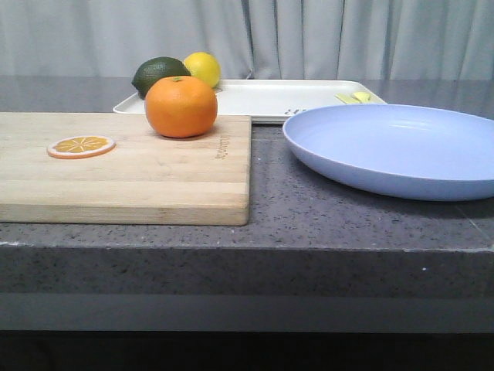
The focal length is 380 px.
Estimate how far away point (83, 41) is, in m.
0.808
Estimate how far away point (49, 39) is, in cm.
80.1
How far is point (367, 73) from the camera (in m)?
0.837
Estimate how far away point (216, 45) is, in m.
0.842
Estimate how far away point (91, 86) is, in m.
0.848
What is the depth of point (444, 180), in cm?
25.7
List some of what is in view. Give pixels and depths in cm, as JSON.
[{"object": "orange fruit", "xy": [177, 107], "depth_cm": 36.2}, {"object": "yellow lemon", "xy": [201, 66], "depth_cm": 63.8}, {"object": "grey curtain", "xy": [248, 39], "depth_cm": 80.1}, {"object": "dark green lime", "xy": [153, 70], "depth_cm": 58.4}, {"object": "yellow plastic spoon", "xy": [362, 97], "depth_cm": 60.1}]
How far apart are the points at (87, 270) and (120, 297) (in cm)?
4.3
